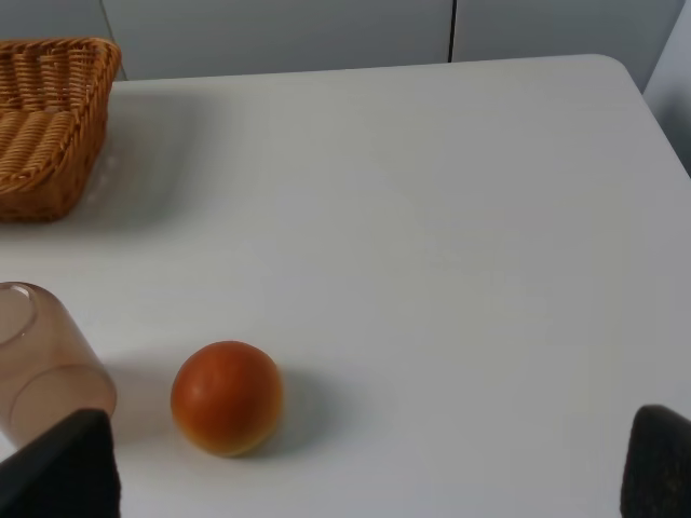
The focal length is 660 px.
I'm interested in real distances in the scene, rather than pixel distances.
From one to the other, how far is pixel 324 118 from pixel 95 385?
32.1 centimetres

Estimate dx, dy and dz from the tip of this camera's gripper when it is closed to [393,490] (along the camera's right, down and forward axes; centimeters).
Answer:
(2.4, 10.2, 25.8)

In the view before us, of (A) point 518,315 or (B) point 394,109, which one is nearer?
(A) point 518,315

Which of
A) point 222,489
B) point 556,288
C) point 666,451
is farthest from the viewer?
point 556,288

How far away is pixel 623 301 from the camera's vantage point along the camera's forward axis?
465 mm

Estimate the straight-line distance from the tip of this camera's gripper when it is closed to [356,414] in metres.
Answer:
0.296

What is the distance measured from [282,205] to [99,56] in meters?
0.210

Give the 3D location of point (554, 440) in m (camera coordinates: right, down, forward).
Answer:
(0.124, 0.108, 0.397)

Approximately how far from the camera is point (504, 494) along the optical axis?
0.377 meters

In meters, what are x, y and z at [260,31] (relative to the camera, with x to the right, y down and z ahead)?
(-0.094, -0.245, 0.710)

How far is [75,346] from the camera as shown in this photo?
1.213ft

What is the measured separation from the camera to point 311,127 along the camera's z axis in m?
0.594

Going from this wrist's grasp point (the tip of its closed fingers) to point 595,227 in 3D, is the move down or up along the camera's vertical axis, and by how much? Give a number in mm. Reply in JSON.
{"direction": "up", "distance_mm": 55}

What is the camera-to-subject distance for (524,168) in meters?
0.557

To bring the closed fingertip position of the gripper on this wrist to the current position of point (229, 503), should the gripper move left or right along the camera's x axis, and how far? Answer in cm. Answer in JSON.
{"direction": "left", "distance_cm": 6.9}

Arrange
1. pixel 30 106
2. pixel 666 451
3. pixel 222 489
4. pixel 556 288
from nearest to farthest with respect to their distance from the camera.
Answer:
pixel 666 451, pixel 222 489, pixel 556 288, pixel 30 106

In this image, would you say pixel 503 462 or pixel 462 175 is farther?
pixel 462 175

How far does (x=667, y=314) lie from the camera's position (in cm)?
45.8

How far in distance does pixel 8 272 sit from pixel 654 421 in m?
0.479

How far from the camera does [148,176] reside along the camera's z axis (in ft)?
1.814

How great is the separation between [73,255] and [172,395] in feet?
0.570

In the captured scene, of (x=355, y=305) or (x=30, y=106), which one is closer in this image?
(x=355, y=305)

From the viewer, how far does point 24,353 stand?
336 mm

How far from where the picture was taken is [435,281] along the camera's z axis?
1.567 ft

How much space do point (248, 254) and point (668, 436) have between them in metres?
0.408

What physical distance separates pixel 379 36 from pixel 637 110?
0.276 meters

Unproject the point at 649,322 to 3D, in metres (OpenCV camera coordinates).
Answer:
(0.206, 0.042, 0.454)
